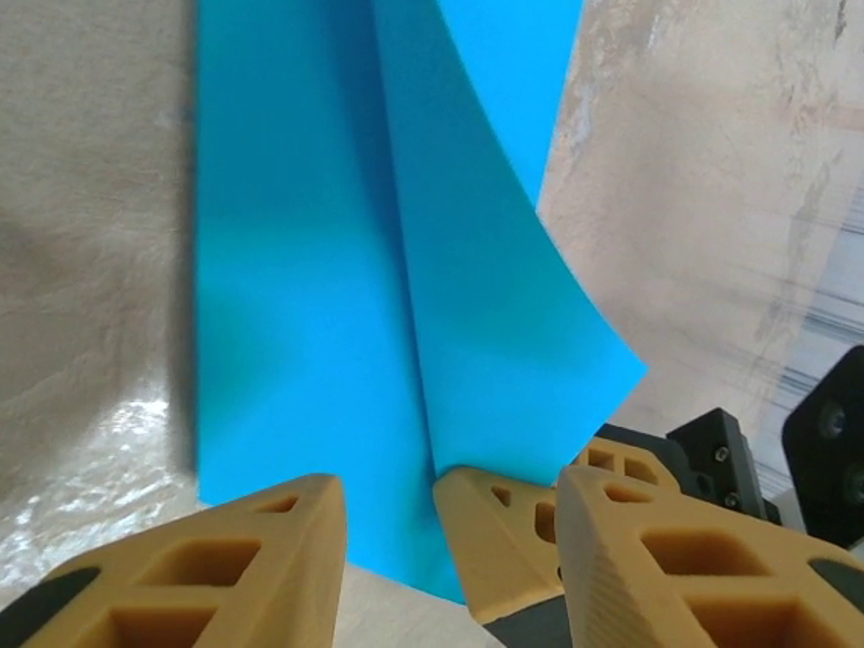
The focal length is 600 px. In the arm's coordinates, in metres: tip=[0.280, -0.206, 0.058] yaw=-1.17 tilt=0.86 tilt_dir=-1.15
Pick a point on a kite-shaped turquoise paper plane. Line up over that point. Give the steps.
Kite-shaped turquoise paper plane: at (401, 332)
Going straight down, the gripper lands at: (287, 389)
Offset right in the picture ~ 0.028 m
Offset up in the picture ~ 0.002 m
Picture right, in the arm's axes = (cos(yaw), sin(yaw)) = (cos(-1.17), sin(-1.17)) = (0.390, -0.921)
Picture up, in the arm's axes = (-sin(yaw), cos(yaw)) = (0.921, 0.390)
Move = offset right * picture right + offset up * picture up = 0.028 * (0.390, -0.921) + 0.002 * (0.921, 0.390) = (0.013, -0.025) m
New position = tip + move = (0.280, -0.206) + (0.013, -0.025) = (0.293, -0.231) m
Distance to move = sqrt(0.013**2 + (-0.025)**2) = 0.028 m
Lined up to begin with (within 0.02 m)? 0.028 >= 0.02, so no
